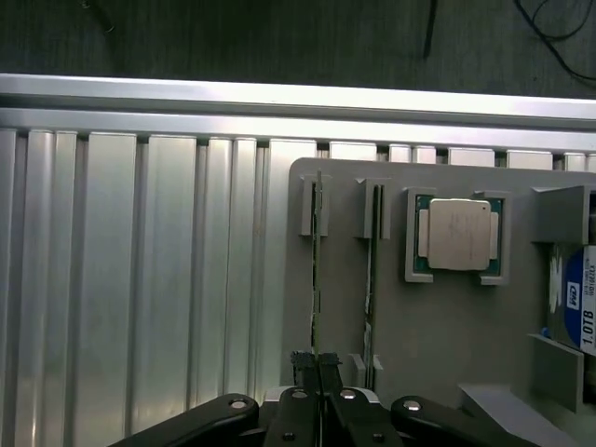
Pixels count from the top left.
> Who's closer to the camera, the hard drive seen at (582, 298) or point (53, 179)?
hard drive seen at (582, 298)
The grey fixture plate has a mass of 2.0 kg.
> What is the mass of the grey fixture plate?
The grey fixture plate has a mass of 2.0 kg.
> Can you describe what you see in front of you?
I see a grey fixture holding several computer parts, resting on a shiny ribbed metal surface. My black gripper comes in from the bottom edge, near two thin boards standing upright. Beyond the metal surface is a dark floor with a cable on it.
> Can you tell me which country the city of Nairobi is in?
Nairobi is in Kenya.
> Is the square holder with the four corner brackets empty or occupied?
It is occupied, with a square metal-topped chip sitting in it.
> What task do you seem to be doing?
Handling computer parts in a fixture
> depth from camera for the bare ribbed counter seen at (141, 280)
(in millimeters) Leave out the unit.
240
